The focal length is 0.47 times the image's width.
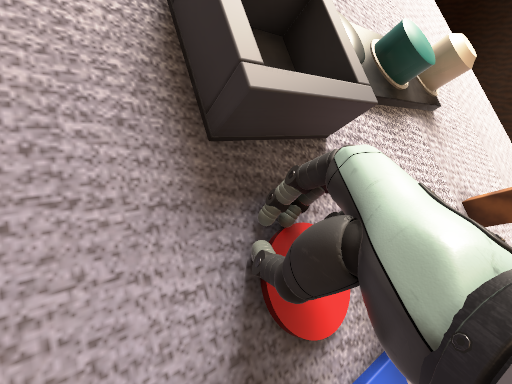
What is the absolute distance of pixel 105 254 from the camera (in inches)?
5.61

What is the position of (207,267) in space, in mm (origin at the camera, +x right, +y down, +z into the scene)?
(-33, 51, 170)

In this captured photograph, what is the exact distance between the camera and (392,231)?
7.8 centimetres

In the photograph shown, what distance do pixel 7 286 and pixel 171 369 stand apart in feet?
0.300

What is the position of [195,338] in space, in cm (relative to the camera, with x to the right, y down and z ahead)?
(-3.7, 8.9, 15.2)

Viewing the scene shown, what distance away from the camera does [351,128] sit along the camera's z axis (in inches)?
12.93

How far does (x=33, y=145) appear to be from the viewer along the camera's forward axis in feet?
0.464

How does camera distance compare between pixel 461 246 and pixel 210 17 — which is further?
pixel 210 17

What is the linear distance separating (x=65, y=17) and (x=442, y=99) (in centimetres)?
70.6

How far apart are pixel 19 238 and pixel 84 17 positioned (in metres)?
0.161

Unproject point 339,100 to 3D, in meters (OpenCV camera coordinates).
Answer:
(0.068, -0.074, 0.204)

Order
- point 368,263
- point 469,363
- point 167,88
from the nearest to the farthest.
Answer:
point 469,363, point 368,263, point 167,88

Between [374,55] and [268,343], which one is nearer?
[268,343]

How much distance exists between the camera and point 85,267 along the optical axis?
13.6 cm

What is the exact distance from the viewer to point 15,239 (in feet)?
0.409

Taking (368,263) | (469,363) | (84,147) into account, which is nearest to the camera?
(469,363)

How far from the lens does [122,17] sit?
20.0 cm

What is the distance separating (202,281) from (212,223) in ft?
0.131

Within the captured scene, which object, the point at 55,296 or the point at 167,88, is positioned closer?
the point at 55,296

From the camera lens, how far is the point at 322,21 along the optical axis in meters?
0.251

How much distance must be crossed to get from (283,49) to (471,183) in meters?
0.474

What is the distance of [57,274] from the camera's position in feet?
0.423

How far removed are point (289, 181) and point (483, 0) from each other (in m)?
2.717
